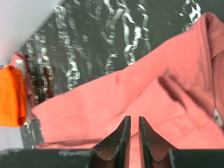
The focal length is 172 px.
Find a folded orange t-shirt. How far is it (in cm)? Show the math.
Position in the image: (8, 96)
Endpoints: (10, 65), (10, 127)
Size in the image = 127 - 65 = 62 px
Physical size ≈ 21.3 cm
Depth = focal length · physical size / size in the image = 172 · 21.3 / 62 = 59.1 cm
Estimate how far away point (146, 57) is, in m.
0.29
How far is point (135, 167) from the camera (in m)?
0.33
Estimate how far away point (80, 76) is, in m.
0.44
